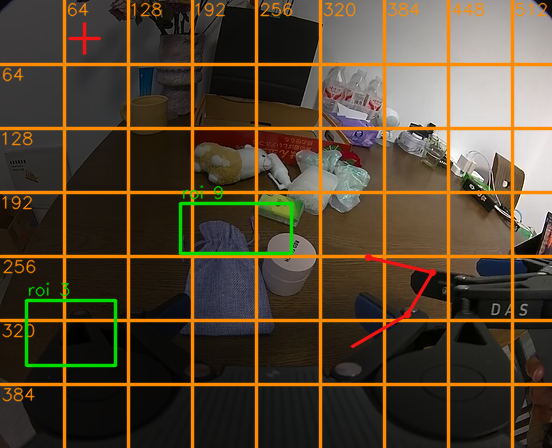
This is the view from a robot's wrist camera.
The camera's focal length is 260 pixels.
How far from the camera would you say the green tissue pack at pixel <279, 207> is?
0.38 metres.
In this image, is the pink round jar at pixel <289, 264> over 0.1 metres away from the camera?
Yes.
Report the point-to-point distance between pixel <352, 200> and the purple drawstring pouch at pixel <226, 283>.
0.29 metres.
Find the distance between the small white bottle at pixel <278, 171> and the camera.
0.46 metres.
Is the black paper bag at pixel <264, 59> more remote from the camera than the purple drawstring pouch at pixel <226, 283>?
Yes.
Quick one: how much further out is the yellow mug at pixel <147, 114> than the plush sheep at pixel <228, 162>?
0.10 metres.
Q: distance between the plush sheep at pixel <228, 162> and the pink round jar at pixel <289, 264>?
0.21 metres.
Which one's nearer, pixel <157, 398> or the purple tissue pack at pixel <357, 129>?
Pixel <157, 398>.
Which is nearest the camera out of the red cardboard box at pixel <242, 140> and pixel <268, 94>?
The red cardboard box at pixel <242, 140>.
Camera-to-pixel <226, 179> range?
0.41 metres.
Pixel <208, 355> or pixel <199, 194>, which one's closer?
Pixel <208, 355>.
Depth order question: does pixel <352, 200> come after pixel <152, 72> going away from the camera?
No.
